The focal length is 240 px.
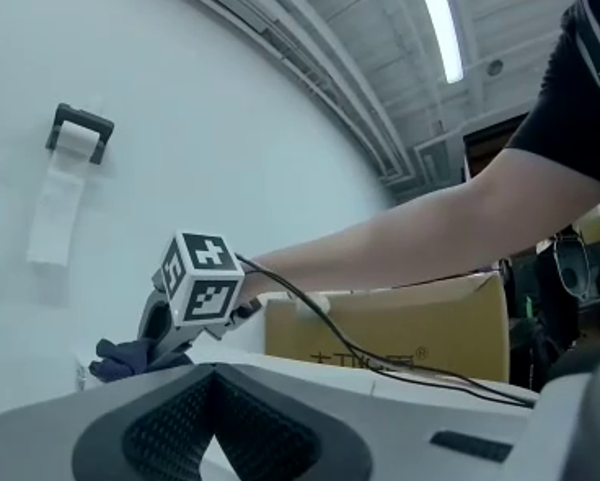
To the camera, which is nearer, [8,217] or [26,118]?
[8,217]

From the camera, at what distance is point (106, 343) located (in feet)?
0.731

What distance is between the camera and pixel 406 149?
11.136 ft

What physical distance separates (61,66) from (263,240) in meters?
1.072

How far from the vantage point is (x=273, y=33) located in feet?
5.645

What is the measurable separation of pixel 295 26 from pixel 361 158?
5.368 feet

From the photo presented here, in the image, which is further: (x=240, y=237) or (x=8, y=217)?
(x=240, y=237)

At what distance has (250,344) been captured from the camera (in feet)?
3.046

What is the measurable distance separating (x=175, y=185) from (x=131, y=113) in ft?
1.031

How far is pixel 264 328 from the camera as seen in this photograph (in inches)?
40.02

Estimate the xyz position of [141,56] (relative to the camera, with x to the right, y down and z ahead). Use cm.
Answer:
(-59.6, -80.0, 74.2)

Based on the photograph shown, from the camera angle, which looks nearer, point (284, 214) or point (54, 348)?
point (54, 348)

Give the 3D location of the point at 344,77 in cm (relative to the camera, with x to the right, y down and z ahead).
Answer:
(51.0, -153.5, 221.8)

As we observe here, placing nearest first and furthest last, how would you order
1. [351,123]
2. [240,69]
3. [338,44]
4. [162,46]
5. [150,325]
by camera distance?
[150,325] → [162,46] → [240,69] → [338,44] → [351,123]

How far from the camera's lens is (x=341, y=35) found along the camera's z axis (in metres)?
1.969

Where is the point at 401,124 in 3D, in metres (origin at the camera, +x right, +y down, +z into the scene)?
(1.324, -1.406, 3.027)

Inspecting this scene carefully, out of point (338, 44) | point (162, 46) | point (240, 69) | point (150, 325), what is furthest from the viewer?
point (338, 44)

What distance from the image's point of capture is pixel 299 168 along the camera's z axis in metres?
1.583

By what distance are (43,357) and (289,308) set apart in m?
0.835

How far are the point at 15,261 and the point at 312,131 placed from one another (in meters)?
2.007

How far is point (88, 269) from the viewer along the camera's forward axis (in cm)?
48.1

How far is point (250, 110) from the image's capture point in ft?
4.244

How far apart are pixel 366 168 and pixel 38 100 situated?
3.075 metres
